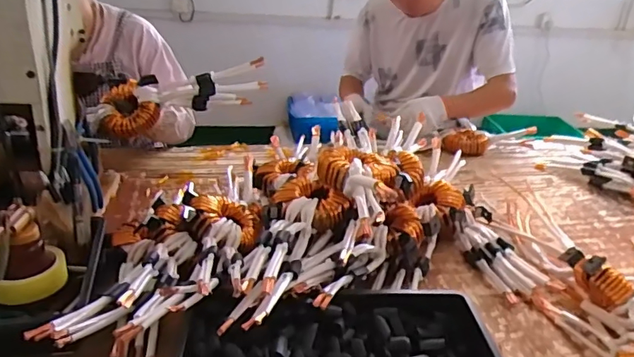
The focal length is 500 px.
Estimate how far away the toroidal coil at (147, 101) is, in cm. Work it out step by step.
Edges: (85, 116), (267, 86)
True size ≈ 37.2 cm
Apparent size = √((267 - 85)² + (116 - 86)²) = 184 px
Distance from the camera = focal length × true size / apparent size = 500 × 37.2 / 184 = 101.1 cm
